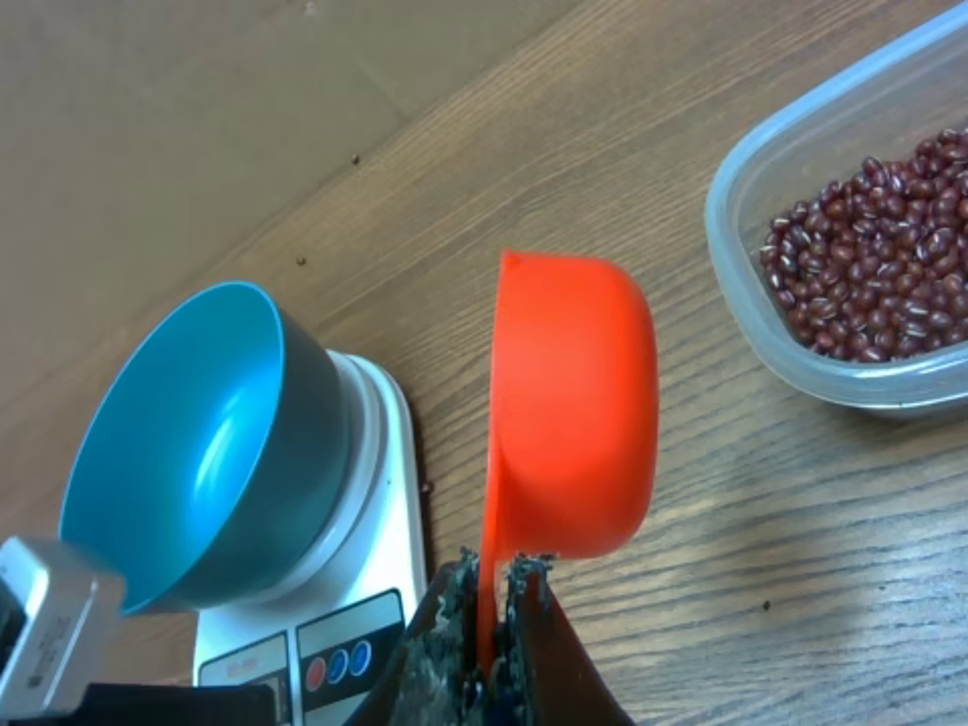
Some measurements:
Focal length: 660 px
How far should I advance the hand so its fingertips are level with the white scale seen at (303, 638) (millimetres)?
160 mm
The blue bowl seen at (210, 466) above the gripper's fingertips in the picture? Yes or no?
yes
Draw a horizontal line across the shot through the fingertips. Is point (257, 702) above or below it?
below
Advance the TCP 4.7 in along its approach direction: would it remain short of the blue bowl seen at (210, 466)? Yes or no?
yes
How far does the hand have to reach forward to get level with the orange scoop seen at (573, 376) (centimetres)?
1.1 cm
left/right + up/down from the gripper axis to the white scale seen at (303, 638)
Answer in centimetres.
10.0 cm to the left, 18.3 cm down
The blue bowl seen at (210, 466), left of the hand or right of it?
left
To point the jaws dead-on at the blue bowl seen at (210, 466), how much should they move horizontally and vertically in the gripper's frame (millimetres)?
176 mm to the left, 146 mm down
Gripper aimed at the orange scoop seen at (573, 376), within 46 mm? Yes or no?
yes
